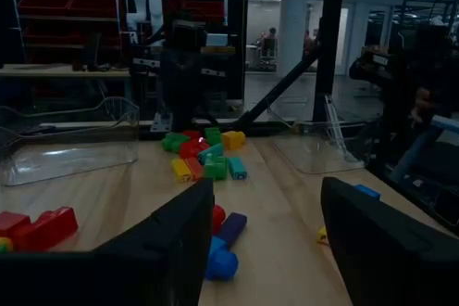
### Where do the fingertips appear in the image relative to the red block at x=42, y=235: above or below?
above

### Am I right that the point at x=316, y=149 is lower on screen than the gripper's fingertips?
no

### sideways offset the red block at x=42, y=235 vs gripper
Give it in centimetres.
left by 24.8

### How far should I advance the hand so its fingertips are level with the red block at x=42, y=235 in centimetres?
19.2

